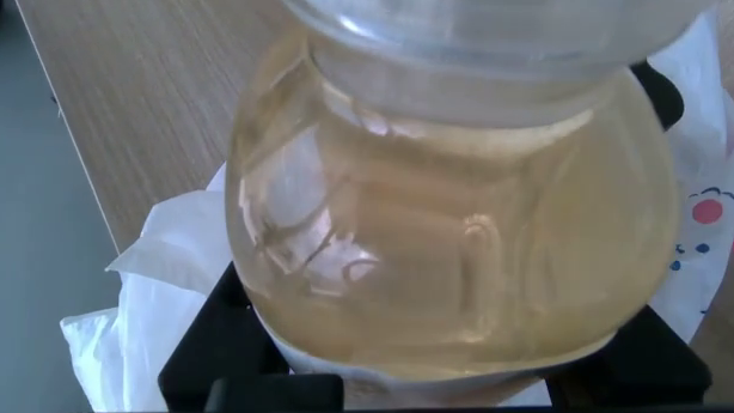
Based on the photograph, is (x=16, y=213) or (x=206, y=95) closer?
(x=206, y=95)

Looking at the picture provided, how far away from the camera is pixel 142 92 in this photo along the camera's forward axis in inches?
10.18

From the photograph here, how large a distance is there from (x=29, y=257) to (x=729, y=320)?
107.4 cm

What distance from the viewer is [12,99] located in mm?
974

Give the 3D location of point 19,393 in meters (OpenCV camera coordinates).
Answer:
(-0.616, 0.331, 0.685)

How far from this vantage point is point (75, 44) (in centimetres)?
27.5

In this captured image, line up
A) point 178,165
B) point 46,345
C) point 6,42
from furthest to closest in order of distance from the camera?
point 6,42, point 46,345, point 178,165

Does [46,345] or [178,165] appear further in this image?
[46,345]

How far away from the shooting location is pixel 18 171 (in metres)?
0.89

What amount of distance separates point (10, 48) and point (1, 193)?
473 millimetres

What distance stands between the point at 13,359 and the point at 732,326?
3.301 feet

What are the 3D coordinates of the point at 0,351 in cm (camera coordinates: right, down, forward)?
(-67.4, 26.7, 71.2)

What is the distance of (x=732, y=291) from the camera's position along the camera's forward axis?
0.736ft

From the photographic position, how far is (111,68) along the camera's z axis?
26.7cm

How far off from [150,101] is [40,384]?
0.73 meters

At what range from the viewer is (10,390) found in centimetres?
68.6

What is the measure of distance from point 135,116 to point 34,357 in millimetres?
738

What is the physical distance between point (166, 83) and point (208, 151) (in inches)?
2.67

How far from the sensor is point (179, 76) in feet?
0.88

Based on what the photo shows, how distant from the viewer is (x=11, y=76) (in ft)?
3.31

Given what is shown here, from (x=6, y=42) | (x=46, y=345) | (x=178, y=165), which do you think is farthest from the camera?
(x=6, y=42)

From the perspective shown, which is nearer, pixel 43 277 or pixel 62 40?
pixel 62 40

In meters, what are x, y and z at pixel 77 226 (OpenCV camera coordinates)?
(-0.629, 0.044, 0.839)
